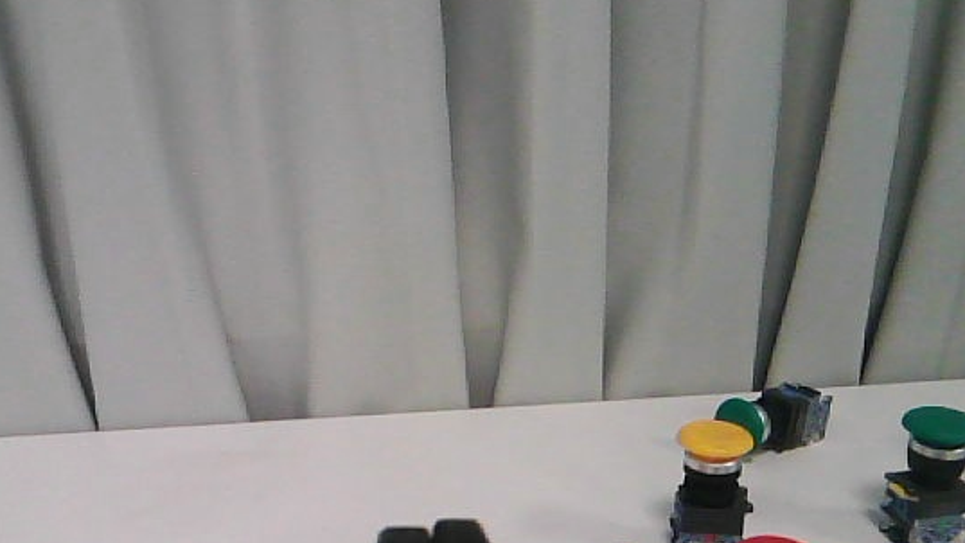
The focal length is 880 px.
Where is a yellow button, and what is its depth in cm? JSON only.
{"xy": [712, 441], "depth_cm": 45.4}
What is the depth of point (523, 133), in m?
0.578
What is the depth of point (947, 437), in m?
0.456
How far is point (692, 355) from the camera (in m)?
0.664
